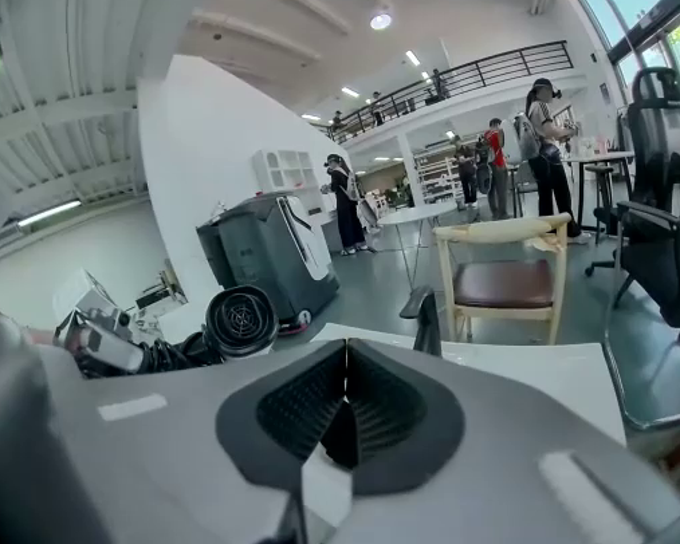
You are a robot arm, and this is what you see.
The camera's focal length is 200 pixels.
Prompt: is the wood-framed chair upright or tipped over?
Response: It's standing upright.

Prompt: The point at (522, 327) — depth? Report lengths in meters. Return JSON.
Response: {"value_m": 0.9}

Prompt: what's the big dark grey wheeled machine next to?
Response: It's next to a white wall, just below a small white shelf unit.

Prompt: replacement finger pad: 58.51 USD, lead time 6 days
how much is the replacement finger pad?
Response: 58.51 USD

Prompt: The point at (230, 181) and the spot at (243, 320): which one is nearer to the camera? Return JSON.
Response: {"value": "spot at (243, 320)"}

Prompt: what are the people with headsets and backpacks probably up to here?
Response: testing or demoing wearable gear

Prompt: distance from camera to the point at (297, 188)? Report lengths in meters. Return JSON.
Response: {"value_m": 3.1}

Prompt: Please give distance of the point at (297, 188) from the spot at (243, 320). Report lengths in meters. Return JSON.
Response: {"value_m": 3.3}

